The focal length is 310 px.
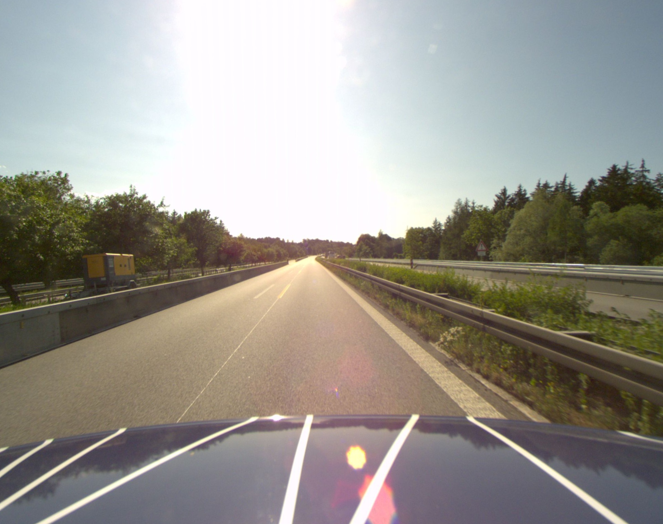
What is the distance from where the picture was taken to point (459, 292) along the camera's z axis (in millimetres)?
7279

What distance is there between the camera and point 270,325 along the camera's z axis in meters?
7.53

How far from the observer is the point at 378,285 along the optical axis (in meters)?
11.1

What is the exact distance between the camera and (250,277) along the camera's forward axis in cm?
2389

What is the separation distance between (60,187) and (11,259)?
33409mm

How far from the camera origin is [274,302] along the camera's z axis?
446 inches

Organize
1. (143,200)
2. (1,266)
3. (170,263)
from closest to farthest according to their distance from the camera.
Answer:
(1,266) → (143,200) → (170,263)

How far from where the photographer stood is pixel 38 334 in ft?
16.5

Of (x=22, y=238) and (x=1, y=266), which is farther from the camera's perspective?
(x=1, y=266)

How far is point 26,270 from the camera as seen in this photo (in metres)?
12.1

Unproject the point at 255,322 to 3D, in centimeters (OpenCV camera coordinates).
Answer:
(-199, 156, 790)

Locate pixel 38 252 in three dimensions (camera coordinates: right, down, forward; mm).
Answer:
(-11794, -364, 11670)

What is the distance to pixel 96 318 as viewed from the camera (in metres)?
6.48

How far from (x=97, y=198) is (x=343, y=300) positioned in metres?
17.0

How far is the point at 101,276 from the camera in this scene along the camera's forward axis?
12.5m

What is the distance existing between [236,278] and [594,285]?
57.8 feet

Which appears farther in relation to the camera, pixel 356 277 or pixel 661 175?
pixel 661 175

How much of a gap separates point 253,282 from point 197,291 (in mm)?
7607

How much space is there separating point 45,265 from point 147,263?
1008cm

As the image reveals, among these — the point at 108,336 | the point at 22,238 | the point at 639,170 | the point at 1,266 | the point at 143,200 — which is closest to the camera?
the point at 108,336

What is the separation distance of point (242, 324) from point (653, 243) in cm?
4977

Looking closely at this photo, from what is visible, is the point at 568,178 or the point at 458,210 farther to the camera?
the point at 568,178

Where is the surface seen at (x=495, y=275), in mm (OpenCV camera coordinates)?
(9991, 823, 20087)
